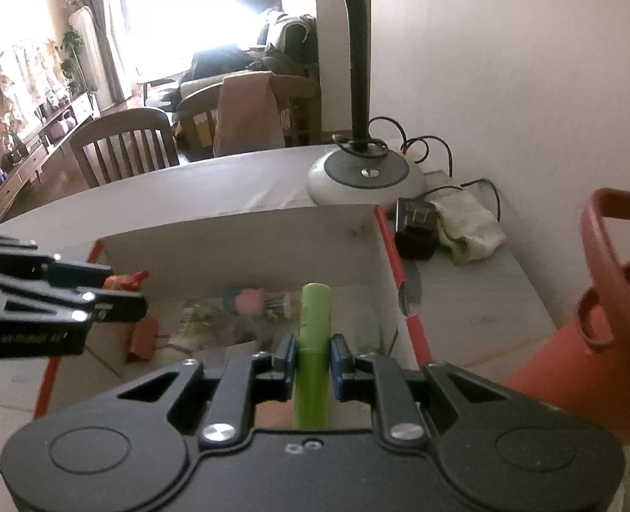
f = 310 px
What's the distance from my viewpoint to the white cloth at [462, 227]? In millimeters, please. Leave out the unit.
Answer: 364
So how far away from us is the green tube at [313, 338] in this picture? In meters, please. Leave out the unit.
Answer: 0.126
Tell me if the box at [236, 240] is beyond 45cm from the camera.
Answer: No.
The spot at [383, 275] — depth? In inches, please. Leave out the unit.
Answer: 9.9
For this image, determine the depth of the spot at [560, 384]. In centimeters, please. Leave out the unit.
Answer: 12.8
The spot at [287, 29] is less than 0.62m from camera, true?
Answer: No.
